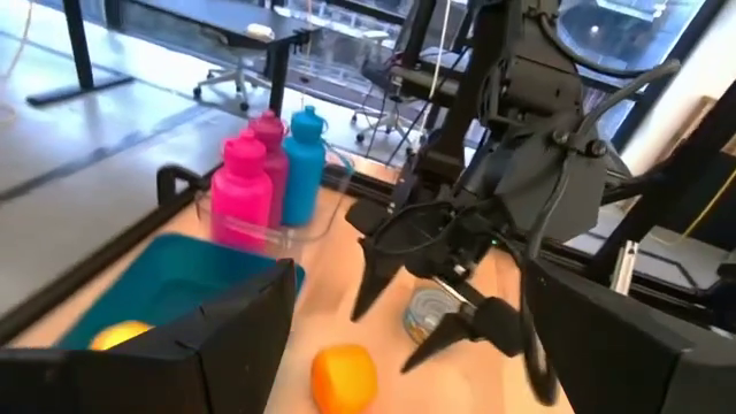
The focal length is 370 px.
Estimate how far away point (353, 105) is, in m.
3.51
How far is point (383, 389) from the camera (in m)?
0.44
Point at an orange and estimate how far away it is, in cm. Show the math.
Pixel: (343, 367)
Edges: (312, 378), (376, 378)
Size in the image = 376 - 312 = 64 px
Real size ~ 7.1 cm
Depth = focal length * real size / size in the image = 370 * 7.1 / 64 = 41.0 cm
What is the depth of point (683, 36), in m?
2.45
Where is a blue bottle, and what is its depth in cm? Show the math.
Pixel: (303, 143)
Edges: (302, 225), (304, 107)
Size in the image = sqrt((304 - 302)**2 + (225 - 107)**2) = 118 px
Real size ~ 19.5 cm
Depth = focal length * real size / size in the image = 370 * 19.5 / 118 = 61.1 cm
